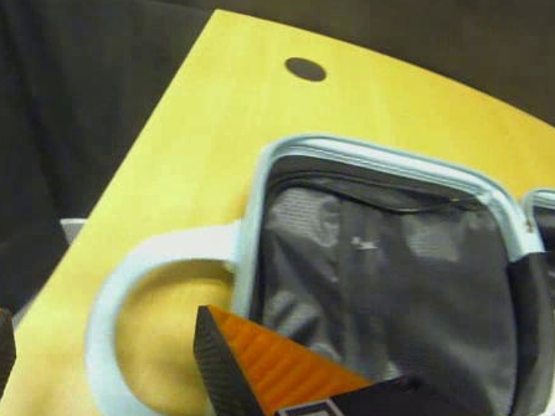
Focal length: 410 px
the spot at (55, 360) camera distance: 182 mm.
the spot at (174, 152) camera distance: 318 mm.
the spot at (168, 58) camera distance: 605 mm.
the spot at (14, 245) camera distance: 706 mm.
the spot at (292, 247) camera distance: 251 mm.
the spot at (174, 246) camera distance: 208 mm.
